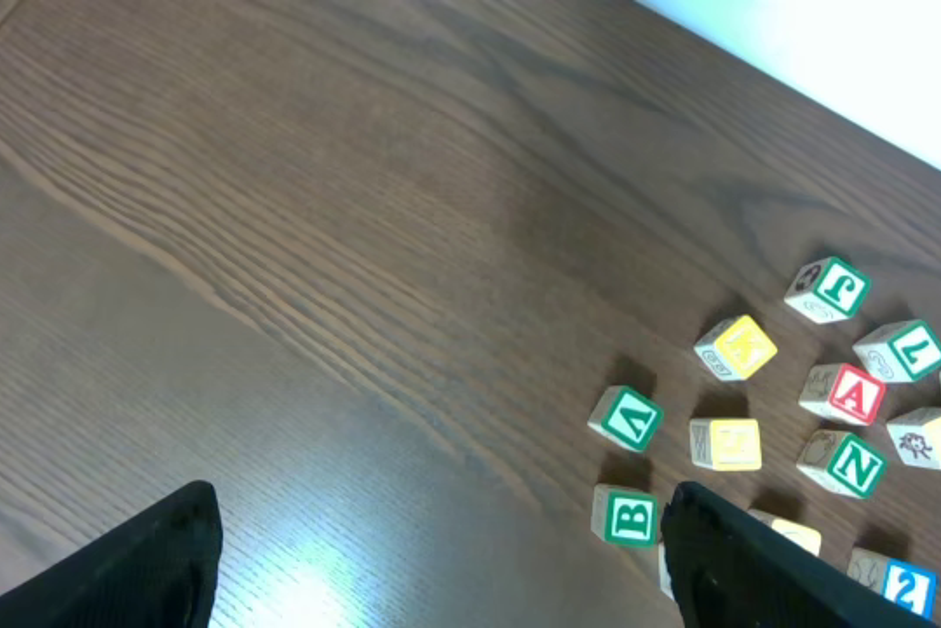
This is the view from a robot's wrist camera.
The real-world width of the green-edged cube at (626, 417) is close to 4 cm.
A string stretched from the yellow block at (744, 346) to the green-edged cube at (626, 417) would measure 9 cm.
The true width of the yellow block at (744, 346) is 3 cm.
